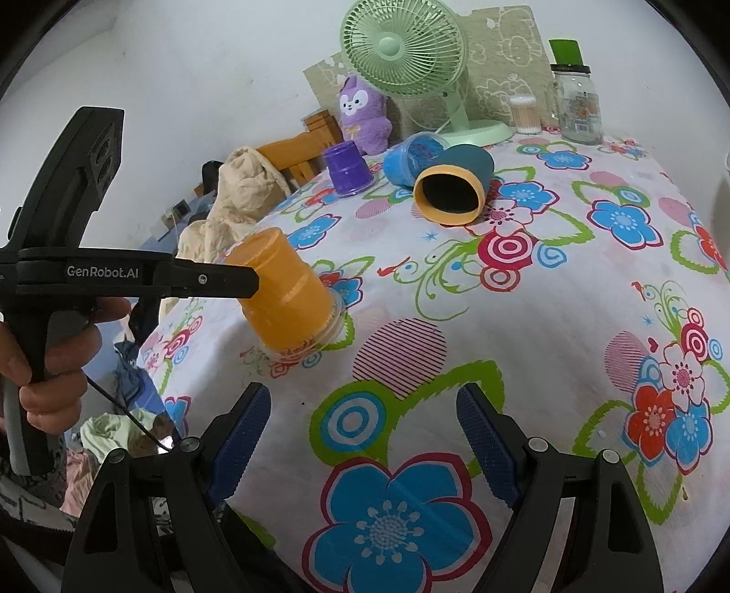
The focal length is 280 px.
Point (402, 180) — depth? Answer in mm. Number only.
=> 326
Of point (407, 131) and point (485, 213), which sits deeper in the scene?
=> point (407, 131)
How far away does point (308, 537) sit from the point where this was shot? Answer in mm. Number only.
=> 107
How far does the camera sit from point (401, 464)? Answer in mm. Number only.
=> 122
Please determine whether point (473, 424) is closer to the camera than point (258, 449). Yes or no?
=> yes
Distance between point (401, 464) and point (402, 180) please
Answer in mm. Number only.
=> 317
